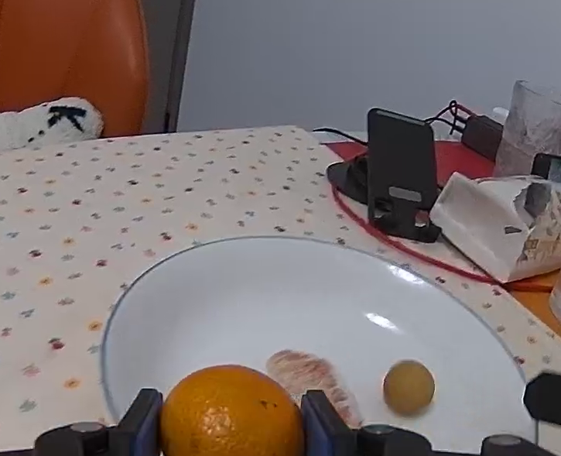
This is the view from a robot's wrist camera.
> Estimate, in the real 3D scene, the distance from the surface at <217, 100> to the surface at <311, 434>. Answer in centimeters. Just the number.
162.7
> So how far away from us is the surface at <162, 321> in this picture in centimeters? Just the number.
27.3
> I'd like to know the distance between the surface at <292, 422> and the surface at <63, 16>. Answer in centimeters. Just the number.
69.7
